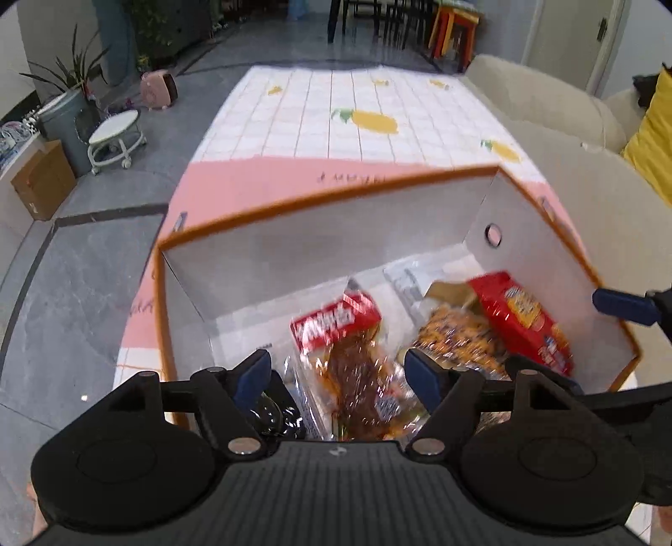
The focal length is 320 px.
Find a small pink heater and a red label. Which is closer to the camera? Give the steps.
Small pink heater: pixel (157, 86), depth ≈ 125.8 cm
Red label: pixel (353, 313), depth ≈ 23.2 cm
Depths: 23.2 < 125.8
Closer to the camera: red label
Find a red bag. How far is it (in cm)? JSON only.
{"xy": [526, 329], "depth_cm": 20.3}
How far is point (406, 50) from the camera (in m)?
2.30
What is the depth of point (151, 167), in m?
1.05
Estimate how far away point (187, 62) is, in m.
1.96
